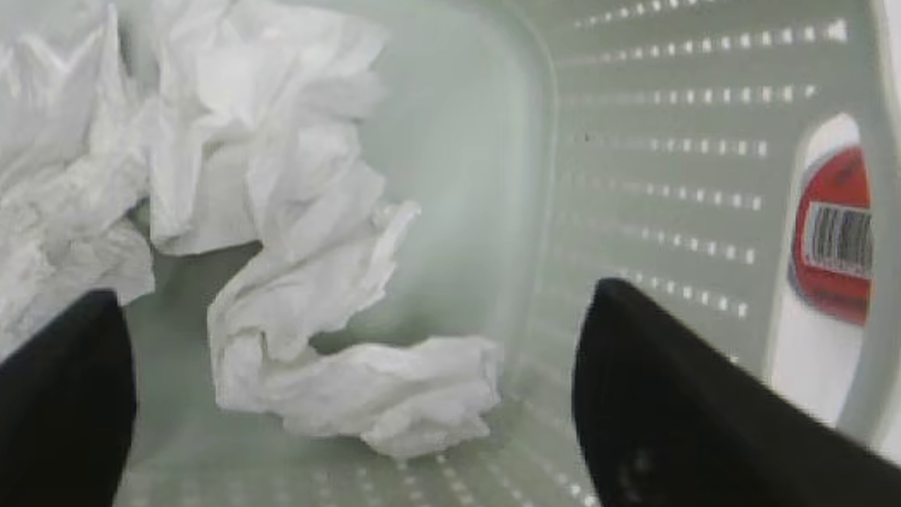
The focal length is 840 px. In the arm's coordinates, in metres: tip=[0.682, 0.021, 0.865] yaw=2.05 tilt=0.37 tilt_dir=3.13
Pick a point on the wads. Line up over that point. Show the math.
Wads: at (278, 211)
Going straight down, the gripper lands at: (295, 255)
Gap right in the picture ≈ -0.004 m
Gap up in the picture ≈ 0.011 m
Picture right, in the arm's axes = (cos(yaw), sin(yaw)) = (cos(2.05), sin(2.05)) = (-0.461, 0.887)
Picture up, in the arm's axes = (-sin(yaw), cos(yaw)) = (-0.887, -0.461)
Move = gap right × picture right + gap up × picture up = -0.004 × (-0.461, 0.887) + 0.011 × (-0.887, -0.461) = (-0.008, -0.009) m
Goal = tip + move = (0.682, 0.021) + (-0.008, -0.009) = (0.674, 0.012) m
Distance to move = √((-0.008)² + (-0.009)²) = 0.012 m
Already lined up (within 0.02 m)? 0.012 < 0.02, so yes
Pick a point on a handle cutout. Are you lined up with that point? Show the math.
Handle cutout: at (839, 235)
Going straight down, the gripper lands at: (295, 255)
Gap right in the picture ≈ 0.146 m
Gap up in the picture ≈ 0.000 m
Picture right, in the arm's axes = (cos(yaw), sin(yaw)) = (cos(2.05), sin(2.05)) = (-0.461, 0.887)
Picture up, in the arm's axes = (-sin(yaw), cos(yaw)) = (-0.887, -0.461)
Move = gap right × picture right + gap up × picture up = 0.146 × (-0.461, 0.887) + 0.000 × (-0.887, -0.461) = (-0.067, 0.130) m
Goal = tip + move = (0.682, 0.021) + (-0.067, 0.130) = (0.615, 0.151) m
Distance to move = √((-0.067)² + 0.130²) = 0.146 m
Lined up (within 0.02 m)? 0.146 ≥ 0.02, so no
